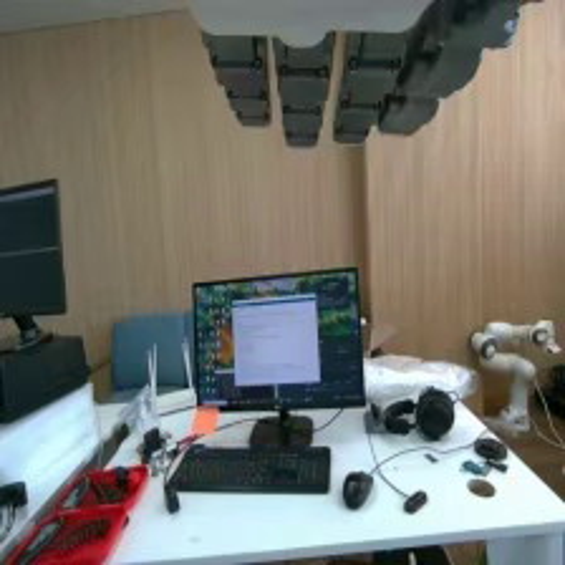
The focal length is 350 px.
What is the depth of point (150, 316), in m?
2.67
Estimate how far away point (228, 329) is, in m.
1.12
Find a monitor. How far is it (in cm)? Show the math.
Position in the image: (283, 344)
Opposite edges: (198, 360), (361, 349)
Size in the image = √((361 - 198)² + (360 - 349)²) = 163 px
Physical size ≈ 52.5 cm
Depth = focal length × physical size / size in the image = 350 × 52.5 / 163 = 112.7 cm
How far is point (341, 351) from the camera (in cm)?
106.0
